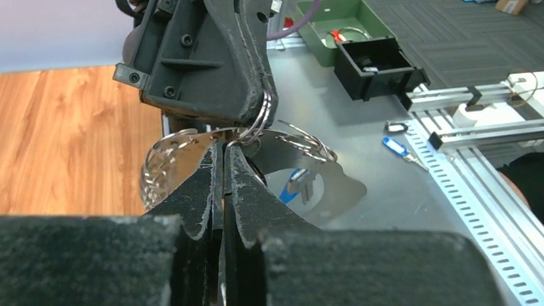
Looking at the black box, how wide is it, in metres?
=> about 0.168 m
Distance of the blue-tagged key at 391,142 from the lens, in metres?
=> about 0.690 m
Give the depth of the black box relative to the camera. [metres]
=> about 0.725 m
